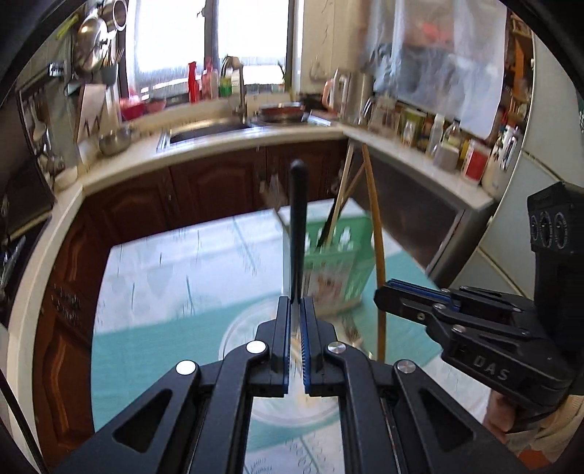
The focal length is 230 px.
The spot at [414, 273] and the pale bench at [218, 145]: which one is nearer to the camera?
spot at [414, 273]
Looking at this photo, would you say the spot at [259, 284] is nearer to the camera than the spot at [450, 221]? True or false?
True
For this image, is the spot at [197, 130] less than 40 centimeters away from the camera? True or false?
False
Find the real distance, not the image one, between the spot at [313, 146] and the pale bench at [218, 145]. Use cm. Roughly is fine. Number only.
37
